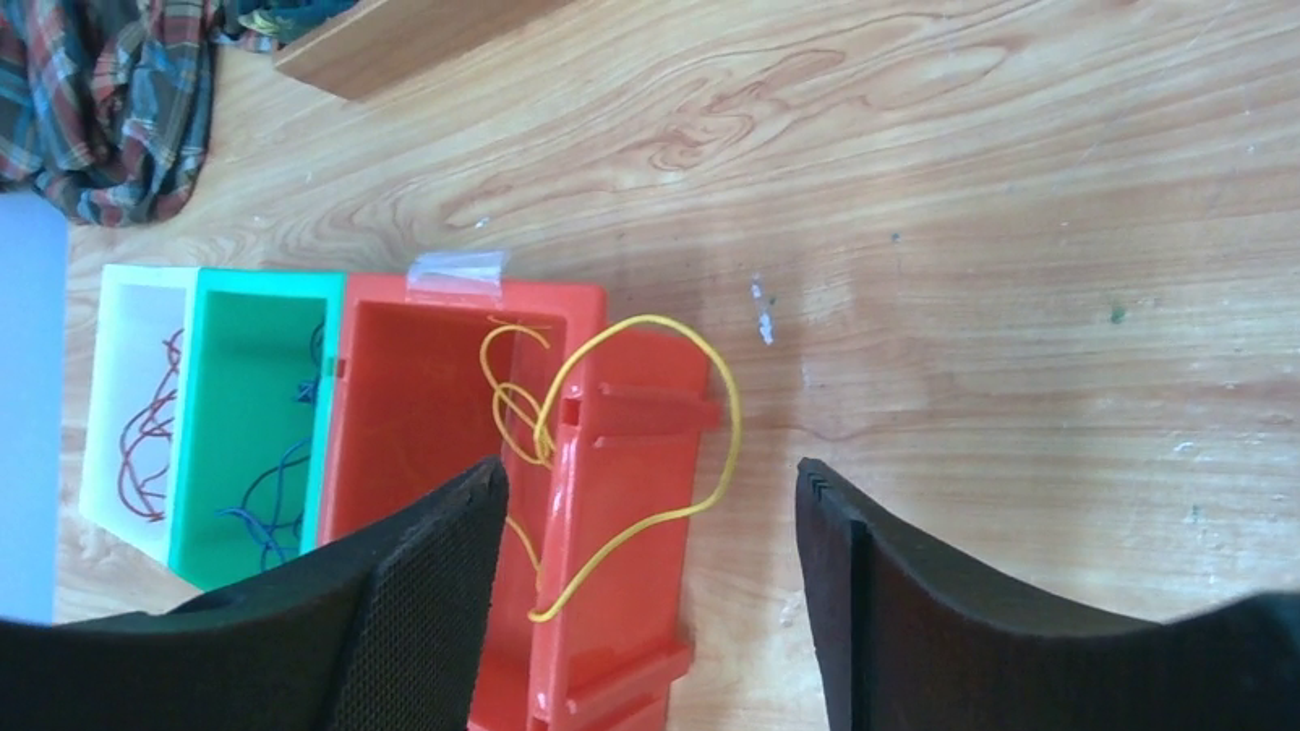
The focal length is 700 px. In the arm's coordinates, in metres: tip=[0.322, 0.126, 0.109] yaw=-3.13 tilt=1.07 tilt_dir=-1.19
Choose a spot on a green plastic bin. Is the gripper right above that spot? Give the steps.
Green plastic bin: at (250, 417)
Going straight down, the gripper lands at: (827, 467)
Gap right in the image ≈ -0.269 m
Gap up in the image ≈ 0.020 m
Image right, in the arm's axes = (cos(yaw), sin(yaw)) = (cos(-3.13), sin(-3.13)) = (-1.000, -0.012)
Image up, in the arm's axes = (-sin(yaw), cos(yaw)) = (0.012, -1.000)
Move = gap right * image right + gap up * image up = -0.269 * (-1.000, -0.012) + 0.020 * (0.012, -1.000) = (0.269, -0.017) m
Goal = tip + move = (0.322, 0.126) + (0.269, -0.017) = (0.591, 0.109) m
Length of the move = sqrt(0.269^2 + (-0.017)^2) = 0.270 m
Lined up (within 0.02 m)? 0.270 >= 0.02, so no
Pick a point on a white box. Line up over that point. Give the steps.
White box: at (135, 300)
Going straight down, the gripper lands at: (827, 467)
Gap right in the image ≈ -0.372 m
Gap up in the image ≈ 0.087 m
Image right, in the arm's axes = (cos(yaw), sin(yaw)) = (cos(-3.13), sin(-3.13)) = (-1.000, -0.012)
Image up, in the arm's axes = (-sin(yaw), cos(yaw)) = (0.012, -1.000)
Move = gap right * image right + gap up * image up = -0.372 * (-1.000, -0.012) + 0.087 * (0.012, -1.000) = (0.373, -0.083) m
Goal = tip + move = (0.322, 0.126) + (0.373, -0.083) = (0.695, 0.043) m
Length of the move = sqrt(0.373^2 + (-0.083)^2) = 0.382 m
Lined up to begin with (within 0.02 m)? 0.382 >= 0.02, so no
